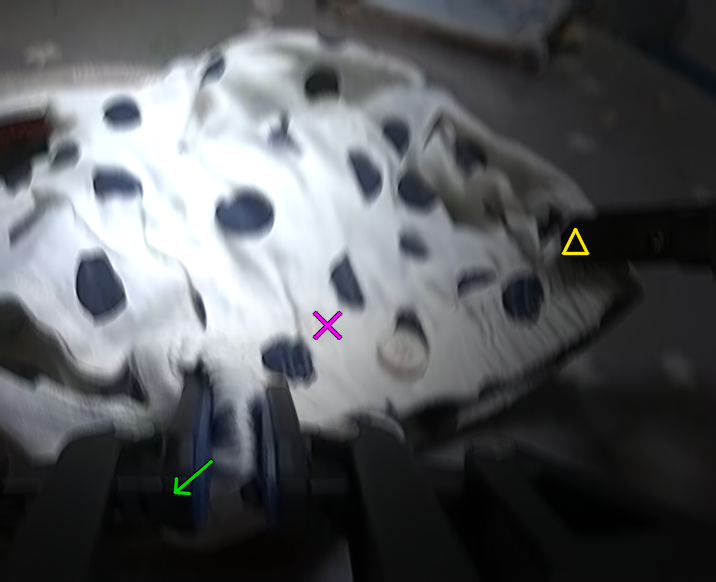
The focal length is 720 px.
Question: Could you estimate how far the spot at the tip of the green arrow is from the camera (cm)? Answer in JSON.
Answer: {"answer_cm": 9.8}

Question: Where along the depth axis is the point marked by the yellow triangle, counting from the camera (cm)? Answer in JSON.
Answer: {"answer_cm": 23.8}

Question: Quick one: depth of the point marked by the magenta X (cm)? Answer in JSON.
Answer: {"answer_cm": 21.1}

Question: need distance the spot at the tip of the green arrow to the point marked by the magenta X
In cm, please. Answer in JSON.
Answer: {"answer_cm": 11.6}

